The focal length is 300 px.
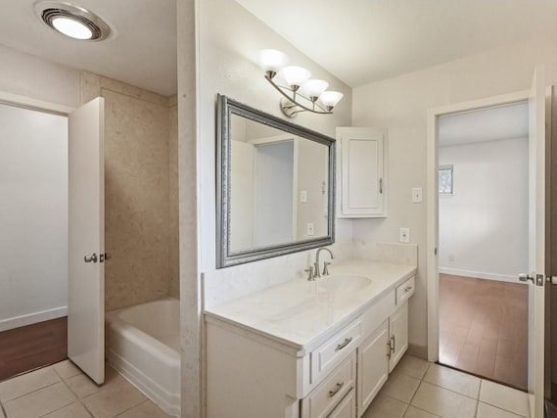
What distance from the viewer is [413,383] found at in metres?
2.11

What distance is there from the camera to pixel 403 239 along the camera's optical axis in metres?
2.52

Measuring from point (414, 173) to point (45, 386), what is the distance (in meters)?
3.07

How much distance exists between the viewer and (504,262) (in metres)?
4.88

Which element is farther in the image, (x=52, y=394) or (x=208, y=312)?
(x=52, y=394)

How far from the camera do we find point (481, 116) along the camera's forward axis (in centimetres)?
361

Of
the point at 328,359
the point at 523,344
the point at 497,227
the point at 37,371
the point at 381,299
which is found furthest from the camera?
the point at 497,227

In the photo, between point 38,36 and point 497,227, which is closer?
point 38,36

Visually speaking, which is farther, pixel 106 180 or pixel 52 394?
pixel 106 180

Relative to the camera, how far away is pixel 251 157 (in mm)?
1728

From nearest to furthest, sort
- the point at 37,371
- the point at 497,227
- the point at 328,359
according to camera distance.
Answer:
the point at 328,359, the point at 37,371, the point at 497,227

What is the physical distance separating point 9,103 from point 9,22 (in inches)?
21.2

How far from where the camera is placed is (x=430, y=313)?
7.89ft

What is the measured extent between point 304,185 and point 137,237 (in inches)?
65.1

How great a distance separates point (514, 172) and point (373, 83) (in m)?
3.50

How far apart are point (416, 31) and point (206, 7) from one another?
4.31 feet

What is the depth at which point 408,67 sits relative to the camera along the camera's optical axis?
240cm

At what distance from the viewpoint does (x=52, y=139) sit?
10.6 ft

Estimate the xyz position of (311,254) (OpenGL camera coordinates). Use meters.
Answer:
(0.24, -0.32, -2.19)

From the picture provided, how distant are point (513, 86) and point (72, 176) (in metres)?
3.22

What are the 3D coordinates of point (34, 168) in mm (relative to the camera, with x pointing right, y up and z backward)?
(-2555, 421, -3113)

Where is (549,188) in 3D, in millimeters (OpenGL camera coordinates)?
(1729, 132, -1979)

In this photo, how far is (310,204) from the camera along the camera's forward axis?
7.44 feet
